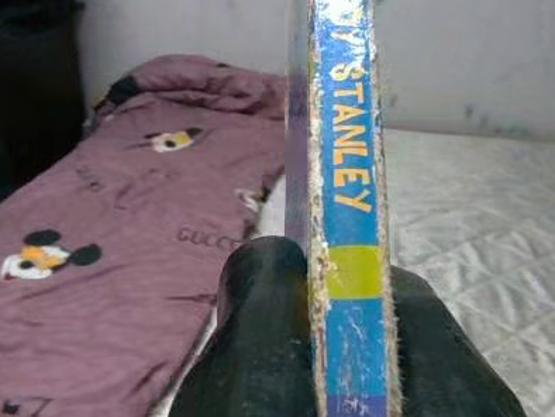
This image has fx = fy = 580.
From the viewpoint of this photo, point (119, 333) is 65 centimeters away.
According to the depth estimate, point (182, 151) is 114 centimeters from the camera.
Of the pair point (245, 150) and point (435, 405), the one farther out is point (245, 150).
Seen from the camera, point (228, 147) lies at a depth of 115 centimeters.
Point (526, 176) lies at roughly 114 centimeters from the camera.
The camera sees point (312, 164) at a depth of 8 centimeters.
